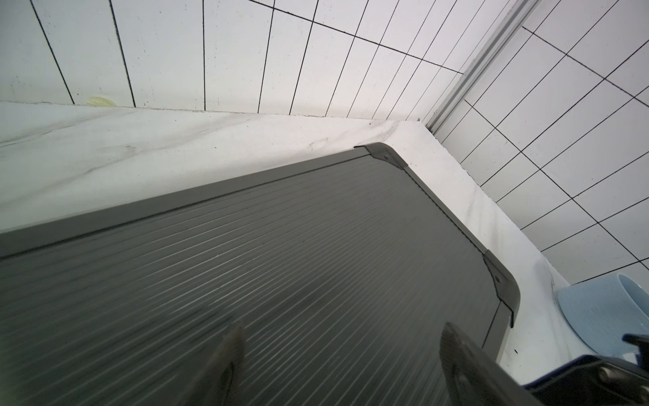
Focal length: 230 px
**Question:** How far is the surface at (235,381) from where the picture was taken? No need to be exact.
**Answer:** About 9 cm.

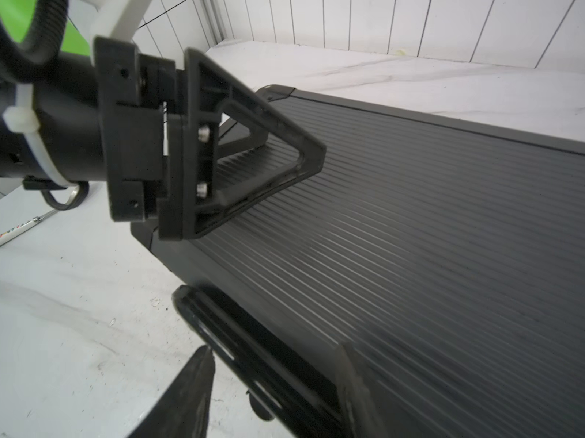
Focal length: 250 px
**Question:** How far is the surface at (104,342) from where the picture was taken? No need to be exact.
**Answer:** About 24 cm.

